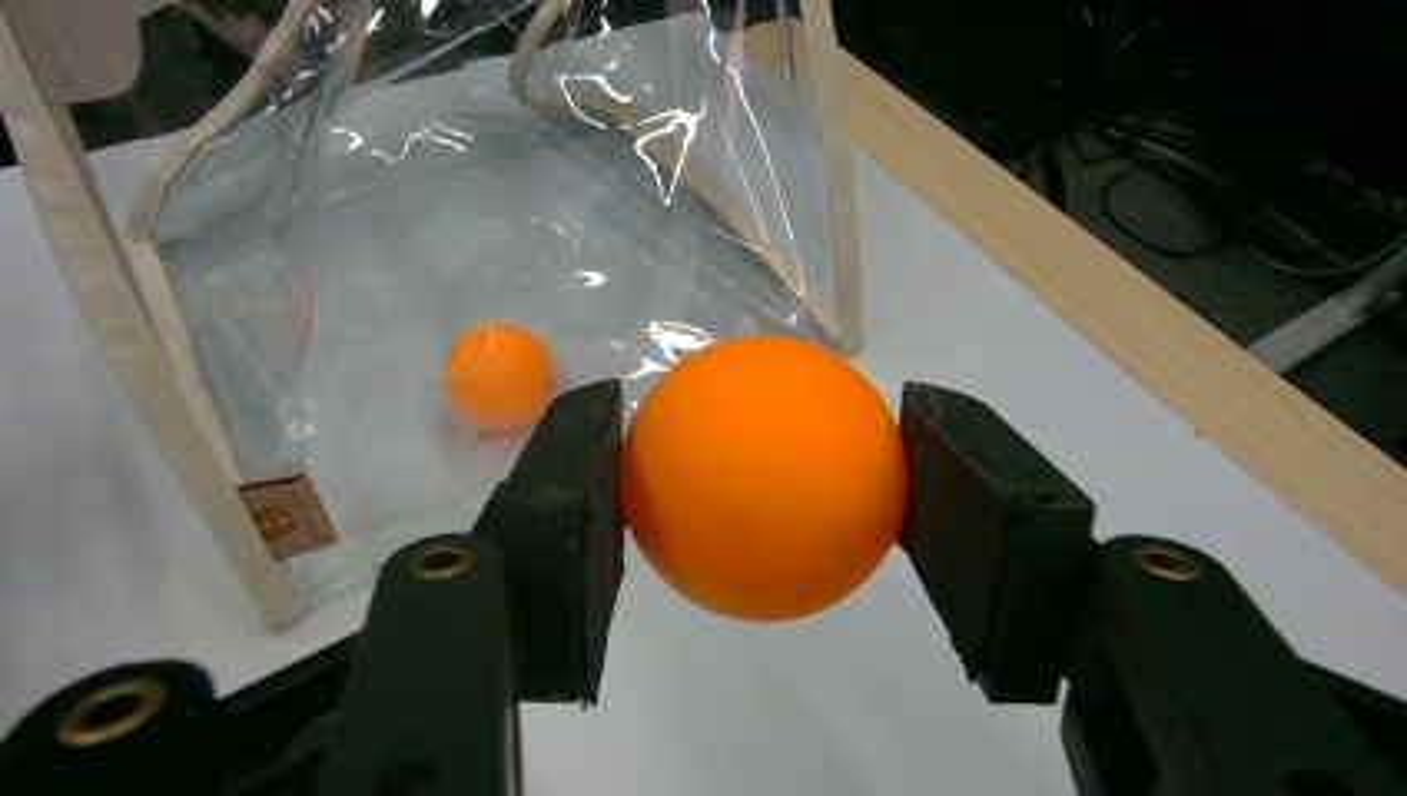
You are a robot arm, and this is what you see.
<question>0.7 cm: is the brown label wider than that? (Y/N)</question>
<answer>Y.</answer>
<question>How wide is the orange ping-pong ball at (496, 359), for grasping purposes? No need to be exact.</question>
<answer>Edge to edge, the orange ping-pong ball at (496, 359) spans 4 cm.</answer>
